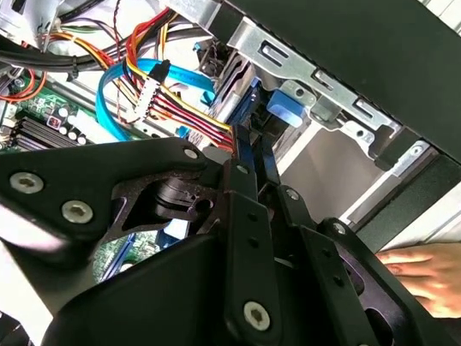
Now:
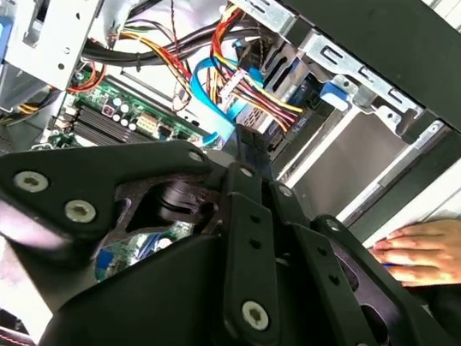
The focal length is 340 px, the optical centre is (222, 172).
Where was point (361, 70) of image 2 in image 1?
[314, 74]
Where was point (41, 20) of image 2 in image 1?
out of view
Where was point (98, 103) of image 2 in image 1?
[43, 113]
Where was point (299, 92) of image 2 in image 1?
[245, 103]
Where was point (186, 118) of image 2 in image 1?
[145, 131]
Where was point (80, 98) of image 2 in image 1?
[23, 108]
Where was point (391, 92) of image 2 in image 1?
[356, 103]
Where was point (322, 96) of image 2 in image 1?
[270, 108]
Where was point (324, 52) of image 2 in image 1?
[263, 50]
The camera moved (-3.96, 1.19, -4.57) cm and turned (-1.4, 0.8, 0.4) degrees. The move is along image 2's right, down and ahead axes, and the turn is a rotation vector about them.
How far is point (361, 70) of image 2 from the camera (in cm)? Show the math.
Same point in image 1: (314, 74)
Lens distortion: small
Corrected for the turn = (314, 74) rotated by (1.4, -0.8, -0.4) degrees = (309, 65)
Disparity in x = 309 − 361 = -52 px
Pixels from centre = 309 − 222 = 87 px
Depth = (focal length × move right − pixels from centre × move ahead) ÷ disparity = (340 × (-3.96) − 87 × (-4.57)) ÷ (-52) = (-1346.4 − (-397.59)) ÷ (-52) = -948.81 ÷ (-52) = 18.2 cm
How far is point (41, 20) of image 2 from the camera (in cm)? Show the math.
Same point in image 1: out of view, so can't triangulate
Depth ≈ 17.8 cm
